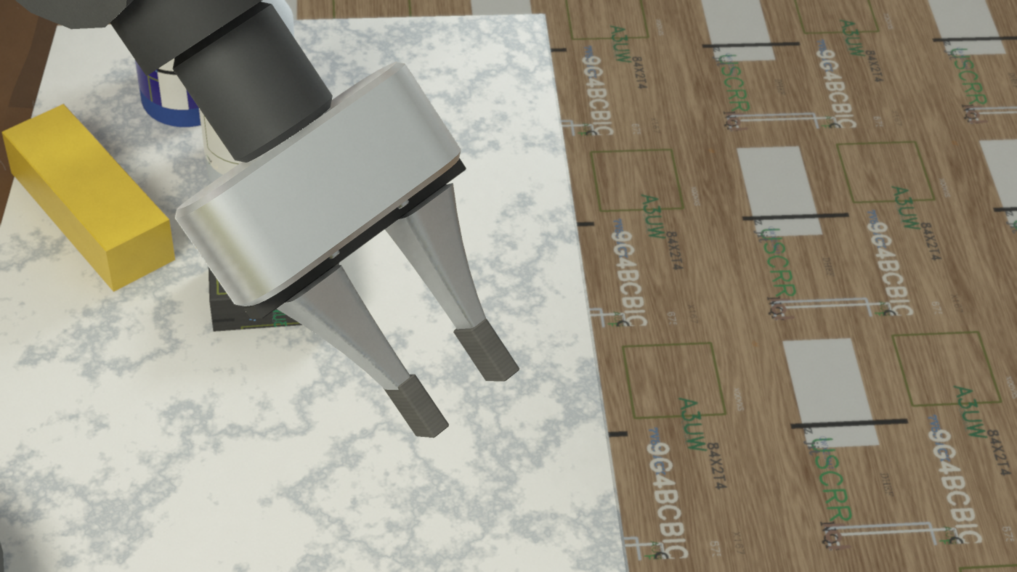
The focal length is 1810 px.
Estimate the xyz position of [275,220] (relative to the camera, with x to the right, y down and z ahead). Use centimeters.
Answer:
(-8.5, -2.4, 66.1)

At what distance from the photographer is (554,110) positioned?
113.0 cm

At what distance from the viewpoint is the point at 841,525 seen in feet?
6.128

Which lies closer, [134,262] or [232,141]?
[232,141]

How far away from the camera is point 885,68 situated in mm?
2334

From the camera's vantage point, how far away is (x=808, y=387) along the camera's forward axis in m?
1.985

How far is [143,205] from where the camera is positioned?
1.014 m

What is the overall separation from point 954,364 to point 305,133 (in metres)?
1.470

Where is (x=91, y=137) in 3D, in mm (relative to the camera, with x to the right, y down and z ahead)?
(-241, -86, 1047)

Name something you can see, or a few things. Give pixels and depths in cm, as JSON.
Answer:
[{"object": "block", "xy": [89, 197], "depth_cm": 101.6}]

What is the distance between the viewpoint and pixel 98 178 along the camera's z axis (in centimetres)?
102.6

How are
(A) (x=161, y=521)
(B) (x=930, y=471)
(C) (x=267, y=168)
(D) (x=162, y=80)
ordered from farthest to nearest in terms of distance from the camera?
(B) (x=930, y=471), (D) (x=162, y=80), (A) (x=161, y=521), (C) (x=267, y=168)

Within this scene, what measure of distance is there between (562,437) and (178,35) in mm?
388

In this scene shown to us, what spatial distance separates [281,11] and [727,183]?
1255 millimetres

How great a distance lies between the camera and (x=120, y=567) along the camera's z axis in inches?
35.46

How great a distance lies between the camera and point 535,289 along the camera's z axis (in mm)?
1032

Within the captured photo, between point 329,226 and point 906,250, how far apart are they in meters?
1.551

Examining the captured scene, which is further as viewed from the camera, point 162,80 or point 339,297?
point 162,80
